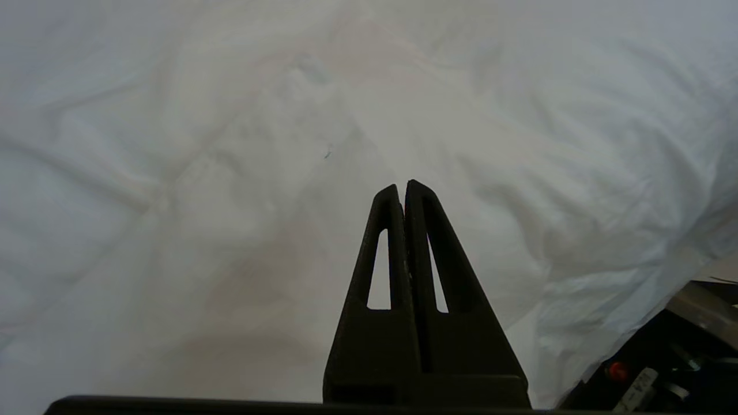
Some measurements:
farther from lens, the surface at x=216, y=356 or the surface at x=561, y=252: the surface at x=561, y=252
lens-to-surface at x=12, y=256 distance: 24 cm
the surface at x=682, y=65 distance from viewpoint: 34 cm
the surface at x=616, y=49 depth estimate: 31 cm
